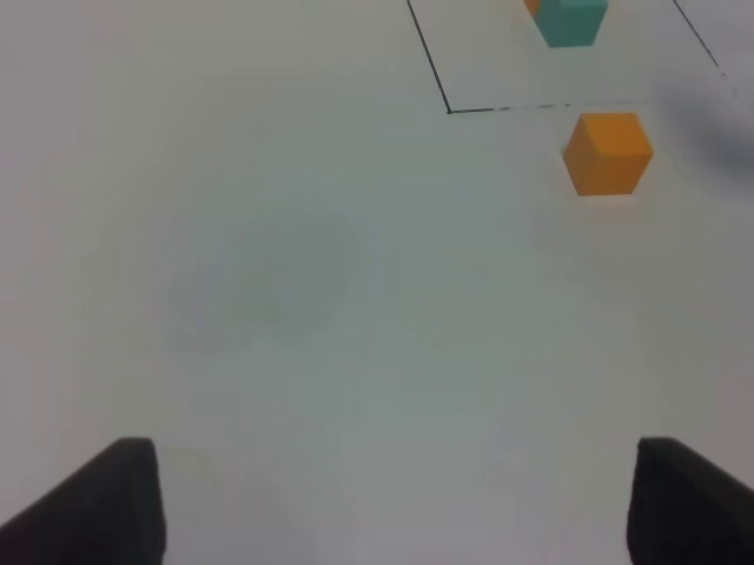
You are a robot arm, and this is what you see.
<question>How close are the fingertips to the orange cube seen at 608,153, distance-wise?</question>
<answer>388 millimetres</answer>
